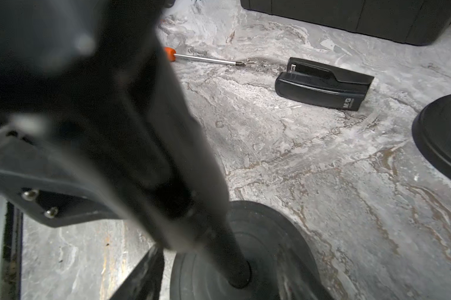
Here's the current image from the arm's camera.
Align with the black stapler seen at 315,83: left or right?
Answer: The side of the gripper that the black stapler seen at 315,83 is on is the right.
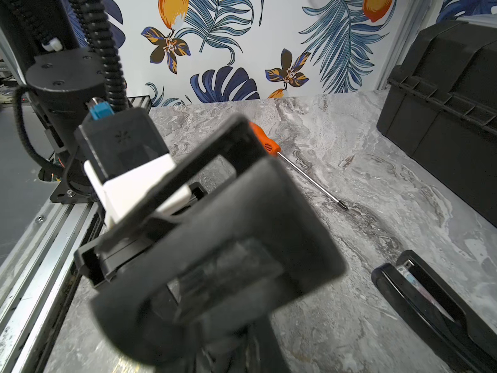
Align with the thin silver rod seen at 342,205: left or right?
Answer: The side of the gripper that the thin silver rod seen at 342,205 is on is the right.
